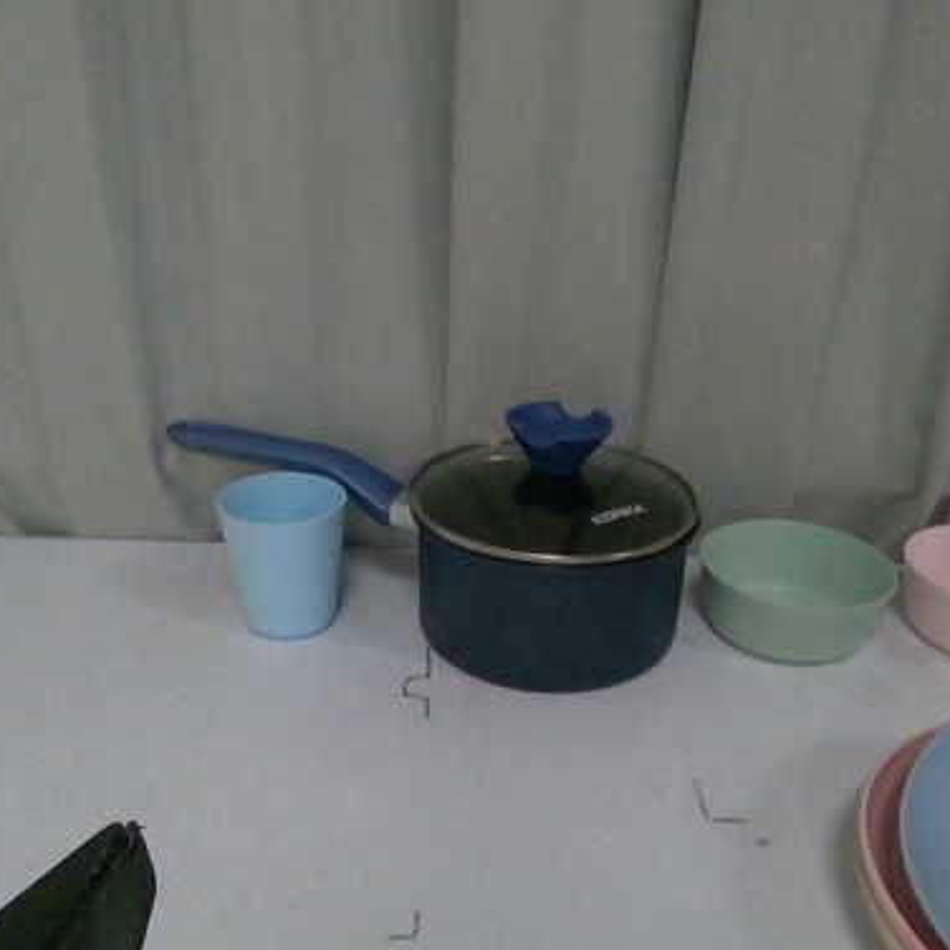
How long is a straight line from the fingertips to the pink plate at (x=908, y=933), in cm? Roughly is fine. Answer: 34cm
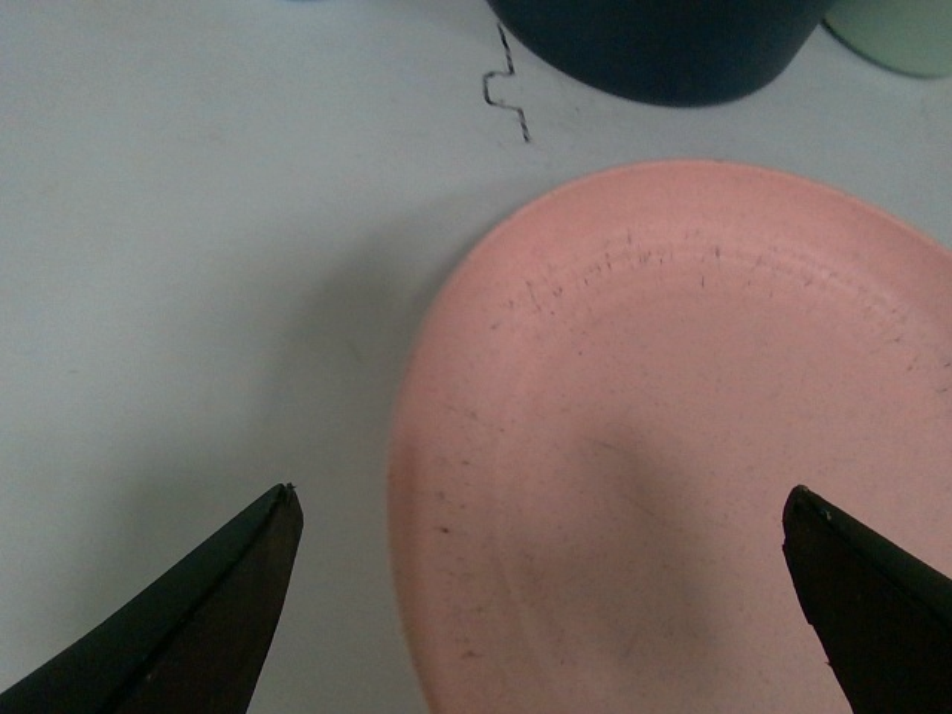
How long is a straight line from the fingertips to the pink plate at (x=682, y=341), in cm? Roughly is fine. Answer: 12cm
